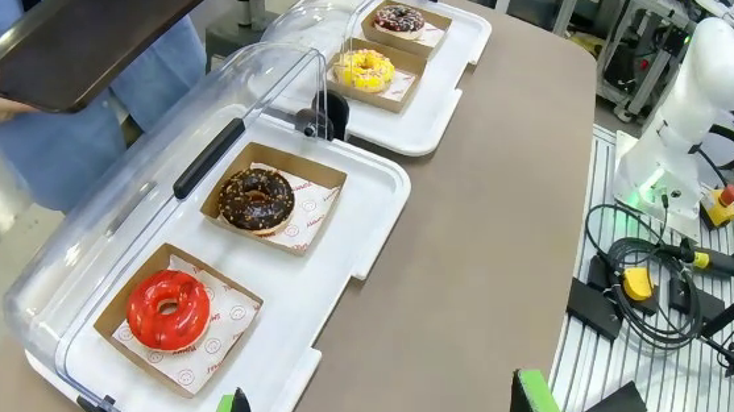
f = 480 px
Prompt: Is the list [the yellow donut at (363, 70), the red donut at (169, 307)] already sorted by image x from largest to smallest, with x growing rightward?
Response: yes

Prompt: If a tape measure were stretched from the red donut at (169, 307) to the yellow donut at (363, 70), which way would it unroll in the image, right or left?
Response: right

